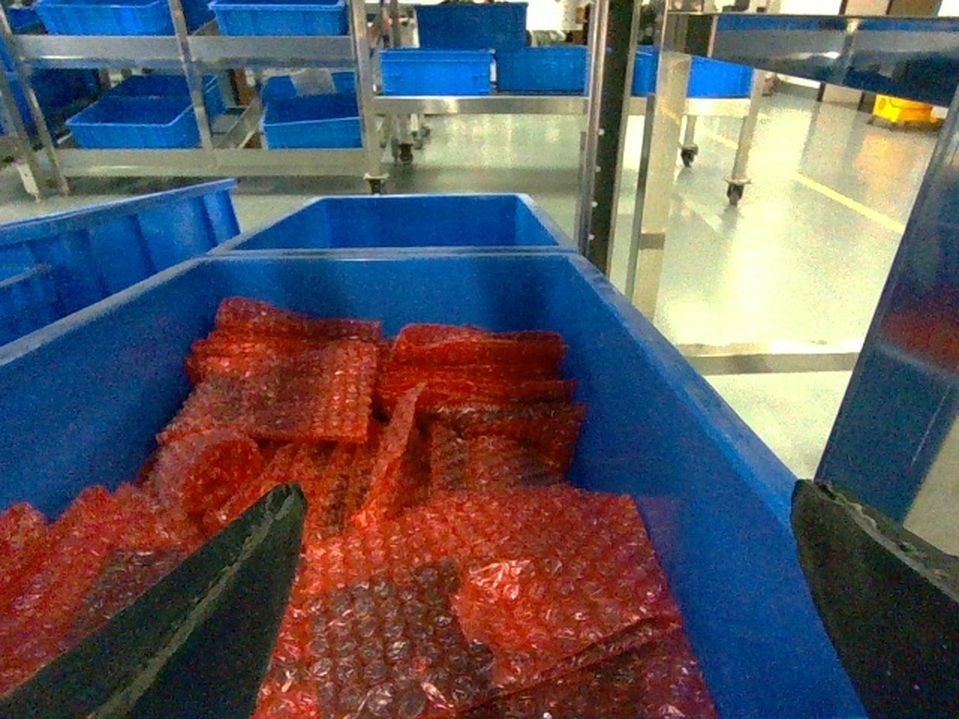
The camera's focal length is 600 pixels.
**sideways move needed to align with the blue bin at (705, 451)?**
Right: 2.9 inches.

**What's the range from the camera to the blue bin at (705, 451)?**
Approx. 9.3 inches.

